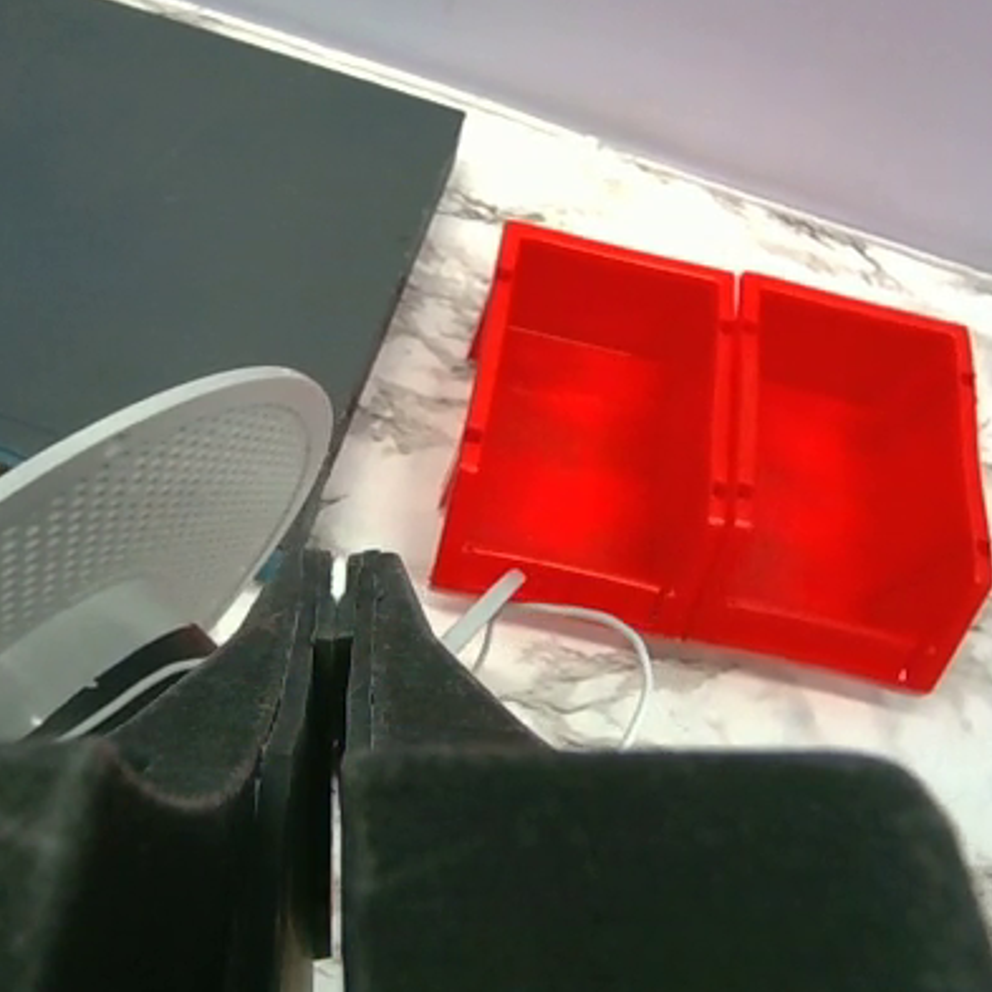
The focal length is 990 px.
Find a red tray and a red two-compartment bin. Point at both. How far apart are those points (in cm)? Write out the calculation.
Red tray: pixel (586, 485), depth: about 51.9 cm
Red two-compartment bin: pixel (680, 410), depth: about 50.7 cm
Offset in the image plane: about 6.0 cm
Depth offset = 51.9 - 50.7 = 1.2 cm
Distance = sqrt(offset in the image plane^2 + depth offset^2) = sqrt(6.0^2 + 1.2^2) = 6.1 cm
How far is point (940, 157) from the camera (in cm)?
56.7
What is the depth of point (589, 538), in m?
0.506
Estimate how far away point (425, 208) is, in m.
0.540
